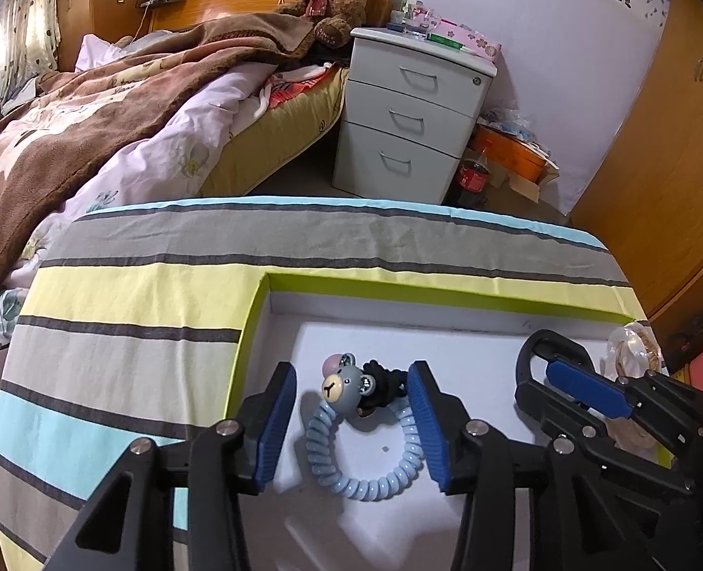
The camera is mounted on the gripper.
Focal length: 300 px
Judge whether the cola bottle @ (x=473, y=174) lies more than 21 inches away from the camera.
yes
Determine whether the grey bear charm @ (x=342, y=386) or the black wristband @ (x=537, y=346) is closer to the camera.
grey bear charm
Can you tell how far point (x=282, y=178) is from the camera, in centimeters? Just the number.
100.5
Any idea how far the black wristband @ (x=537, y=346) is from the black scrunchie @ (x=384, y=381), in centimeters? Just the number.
11.1
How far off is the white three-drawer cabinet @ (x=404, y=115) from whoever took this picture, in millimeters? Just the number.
771
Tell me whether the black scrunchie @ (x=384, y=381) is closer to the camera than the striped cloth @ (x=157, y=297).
yes
